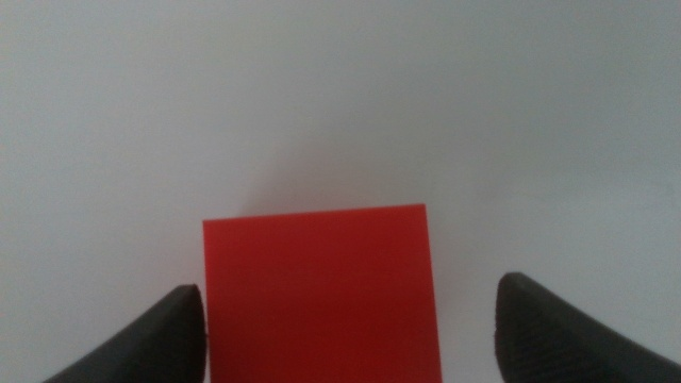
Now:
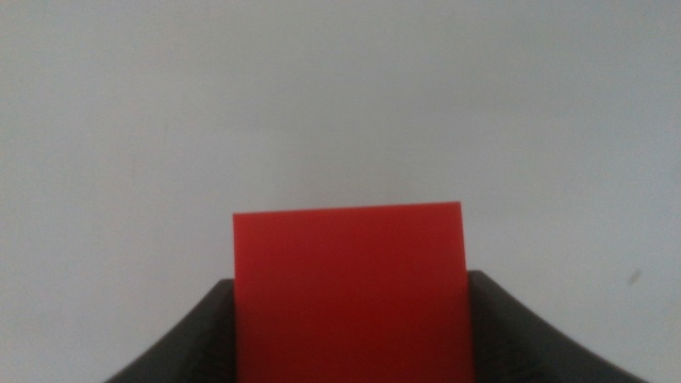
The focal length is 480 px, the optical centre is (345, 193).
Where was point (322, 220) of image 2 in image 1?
moved
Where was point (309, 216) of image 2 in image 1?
moved
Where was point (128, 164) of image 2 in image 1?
out of view
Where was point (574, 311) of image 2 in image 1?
out of view
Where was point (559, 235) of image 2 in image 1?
out of view
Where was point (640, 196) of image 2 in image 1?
out of view
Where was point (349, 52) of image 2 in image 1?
out of view
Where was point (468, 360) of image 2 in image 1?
on the gripper
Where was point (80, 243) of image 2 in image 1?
out of view
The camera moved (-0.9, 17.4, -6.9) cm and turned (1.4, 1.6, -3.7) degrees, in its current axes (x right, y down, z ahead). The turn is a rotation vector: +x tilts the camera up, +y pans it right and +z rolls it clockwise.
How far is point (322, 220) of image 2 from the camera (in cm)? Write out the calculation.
In image 1: it moved, so can't triangulate
Depth ~ 11.3 cm
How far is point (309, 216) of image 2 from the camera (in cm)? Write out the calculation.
In image 1: it moved, so can't triangulate
Depth ~ 11.3 cm
